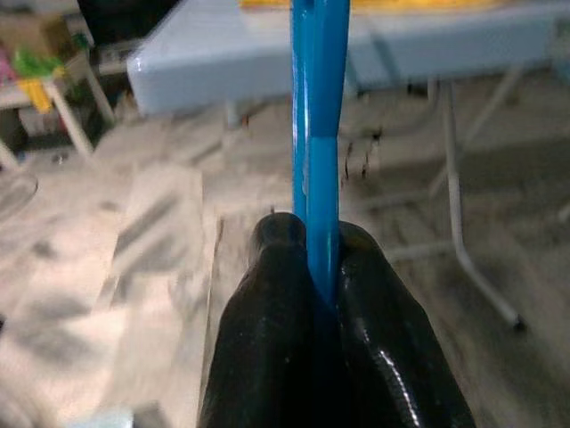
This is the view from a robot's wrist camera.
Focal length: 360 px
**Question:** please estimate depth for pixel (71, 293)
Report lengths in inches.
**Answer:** Somewhere near 44.3 inches.

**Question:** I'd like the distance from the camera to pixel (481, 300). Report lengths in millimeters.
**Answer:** I'd estimate 931 millimeters.

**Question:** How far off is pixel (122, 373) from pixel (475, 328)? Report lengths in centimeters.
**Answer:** Around 88.0 centimeters, point to point.

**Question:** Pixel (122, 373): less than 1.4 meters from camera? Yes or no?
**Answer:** Yes

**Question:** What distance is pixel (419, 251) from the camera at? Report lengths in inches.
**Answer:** The depth is 36.2 inches.

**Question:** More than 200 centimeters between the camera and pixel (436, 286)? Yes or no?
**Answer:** No

